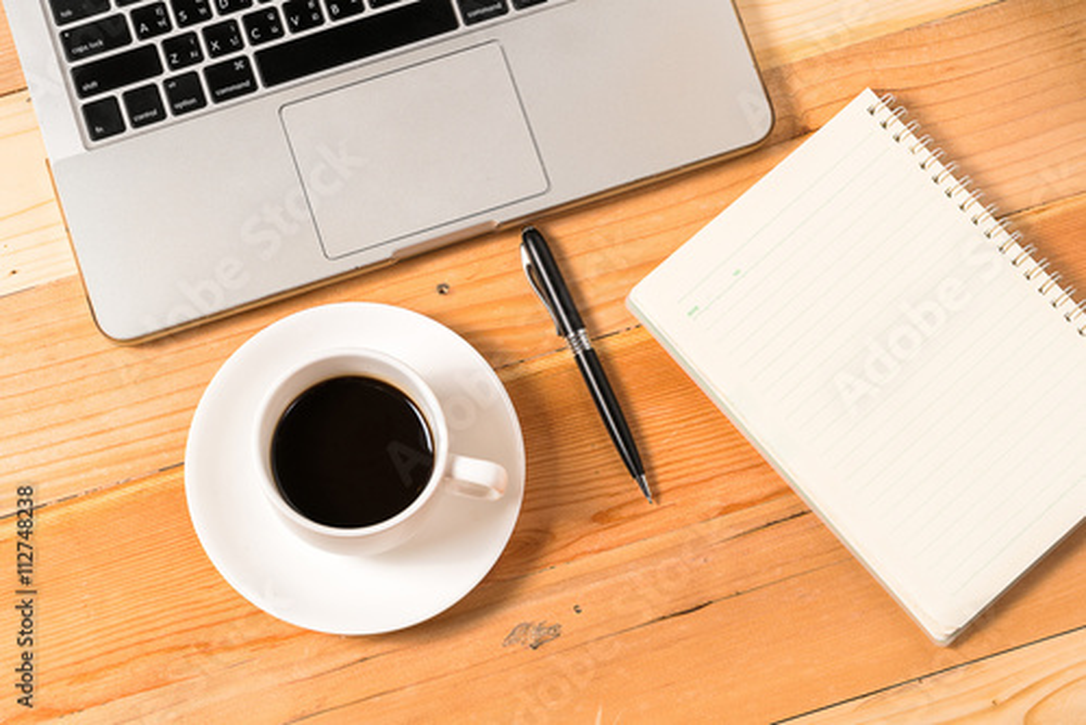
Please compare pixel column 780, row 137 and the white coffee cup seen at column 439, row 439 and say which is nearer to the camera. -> the white coffee cup seen at column 439, row 439
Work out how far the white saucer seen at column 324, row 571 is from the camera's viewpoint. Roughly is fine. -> ~63cm
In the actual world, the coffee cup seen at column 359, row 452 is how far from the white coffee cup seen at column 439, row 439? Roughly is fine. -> ~5cm
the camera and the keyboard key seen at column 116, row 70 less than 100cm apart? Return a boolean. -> true
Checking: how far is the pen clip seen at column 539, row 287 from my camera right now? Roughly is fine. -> ~68cm
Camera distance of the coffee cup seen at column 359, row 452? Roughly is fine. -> ~63cm
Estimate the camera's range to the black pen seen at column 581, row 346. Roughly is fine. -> ~67cm
